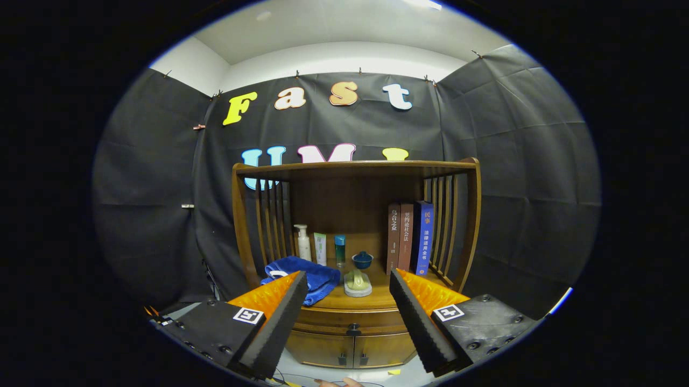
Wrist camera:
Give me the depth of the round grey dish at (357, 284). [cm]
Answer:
41.6
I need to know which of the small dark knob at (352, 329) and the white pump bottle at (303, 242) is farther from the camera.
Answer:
white pump bottle
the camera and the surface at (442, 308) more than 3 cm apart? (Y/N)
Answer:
Y
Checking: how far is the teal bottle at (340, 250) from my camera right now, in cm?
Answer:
60.9
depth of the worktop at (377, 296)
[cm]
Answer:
40.0
